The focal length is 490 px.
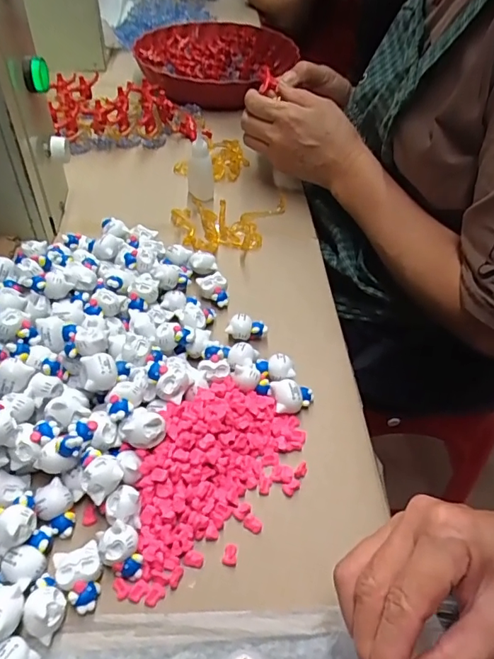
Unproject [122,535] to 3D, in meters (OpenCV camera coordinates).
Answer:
(-0.074, 0.122, 0.291)

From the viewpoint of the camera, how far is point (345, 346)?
1.389 ft

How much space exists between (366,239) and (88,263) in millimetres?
276

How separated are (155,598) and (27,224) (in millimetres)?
349

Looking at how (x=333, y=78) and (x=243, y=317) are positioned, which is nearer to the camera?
(x=243, y=317)

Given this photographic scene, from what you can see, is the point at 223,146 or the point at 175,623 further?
the point at 223,146

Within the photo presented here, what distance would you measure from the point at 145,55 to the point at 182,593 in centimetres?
72.8

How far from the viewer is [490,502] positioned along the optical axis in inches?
58.32

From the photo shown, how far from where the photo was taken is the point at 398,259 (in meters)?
0.460

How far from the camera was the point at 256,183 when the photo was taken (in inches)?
23.53

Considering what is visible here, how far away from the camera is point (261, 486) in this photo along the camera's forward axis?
1.101 ft

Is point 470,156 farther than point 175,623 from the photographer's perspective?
Yes

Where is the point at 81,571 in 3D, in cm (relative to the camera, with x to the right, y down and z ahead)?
(-9.5, 13.8, 28.1)

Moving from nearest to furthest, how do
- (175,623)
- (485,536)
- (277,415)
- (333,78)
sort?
(485,536), (175,623), (277,415), (333,78)

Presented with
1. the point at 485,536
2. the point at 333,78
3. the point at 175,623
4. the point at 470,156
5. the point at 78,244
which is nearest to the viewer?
the point at 485,536

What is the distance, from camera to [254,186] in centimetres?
59.7

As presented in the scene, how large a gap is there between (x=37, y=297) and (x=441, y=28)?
40.6 cm

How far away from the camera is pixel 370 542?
0.824ft

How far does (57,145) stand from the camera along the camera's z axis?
472mm

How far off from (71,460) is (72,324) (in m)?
0.109

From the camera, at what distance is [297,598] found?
293 mm

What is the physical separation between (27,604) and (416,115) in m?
0.448

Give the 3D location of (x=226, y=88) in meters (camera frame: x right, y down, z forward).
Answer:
(-0.028, -0.328, 0.670)
